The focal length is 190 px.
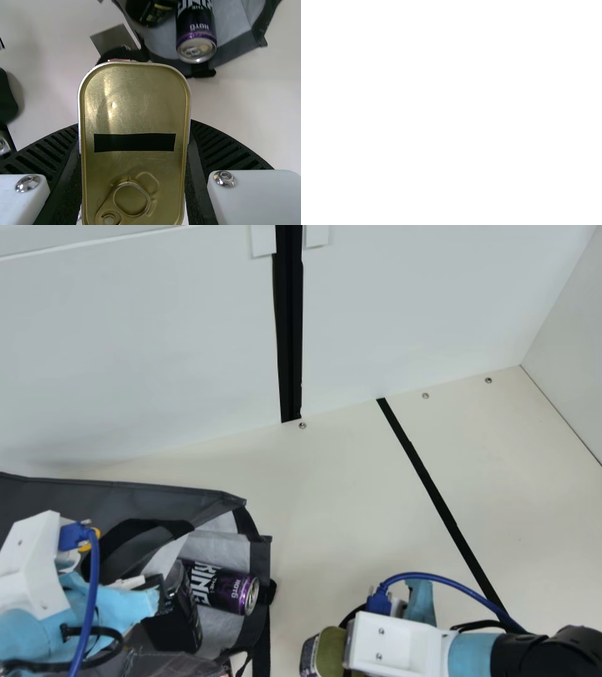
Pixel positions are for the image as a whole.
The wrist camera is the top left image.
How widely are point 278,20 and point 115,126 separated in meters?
0.394

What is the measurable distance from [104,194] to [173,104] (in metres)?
0.057

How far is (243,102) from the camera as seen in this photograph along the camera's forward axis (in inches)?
11.43

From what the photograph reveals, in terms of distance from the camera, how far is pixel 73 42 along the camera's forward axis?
0.294 m

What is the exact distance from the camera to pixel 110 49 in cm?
29.4

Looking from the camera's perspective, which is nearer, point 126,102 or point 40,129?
point 126,102

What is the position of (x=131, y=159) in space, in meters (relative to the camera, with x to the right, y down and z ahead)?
(-0.010, 0.024, 0.094)

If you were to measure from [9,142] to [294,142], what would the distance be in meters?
0.413

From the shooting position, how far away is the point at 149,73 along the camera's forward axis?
0.091m

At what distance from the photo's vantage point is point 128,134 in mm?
92

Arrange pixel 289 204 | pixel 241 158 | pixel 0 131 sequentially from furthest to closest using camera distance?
pixel 0 131, pixel 241 158, pixel 289 204

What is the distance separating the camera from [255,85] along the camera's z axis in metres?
0.300

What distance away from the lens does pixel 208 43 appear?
0.244 meters

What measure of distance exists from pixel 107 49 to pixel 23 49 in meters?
0.131

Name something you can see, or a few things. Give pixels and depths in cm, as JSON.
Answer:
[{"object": "black strip", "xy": [134, 142], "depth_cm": 9.3}]

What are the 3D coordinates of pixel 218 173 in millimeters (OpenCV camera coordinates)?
(24, 22, 65)

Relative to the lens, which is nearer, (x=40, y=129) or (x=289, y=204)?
(x=289, y=204)

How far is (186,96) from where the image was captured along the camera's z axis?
0.307 ft
